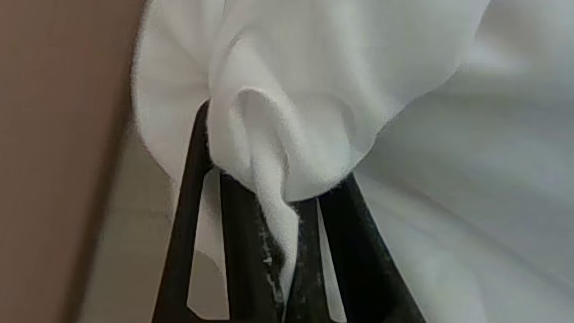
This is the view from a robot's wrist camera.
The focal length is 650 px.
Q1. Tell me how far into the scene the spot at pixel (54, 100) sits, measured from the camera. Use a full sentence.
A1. Looking through the camera, the spot at pixel (54, 100) is about 1043 mm away.

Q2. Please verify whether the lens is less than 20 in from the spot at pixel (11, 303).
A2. Nope

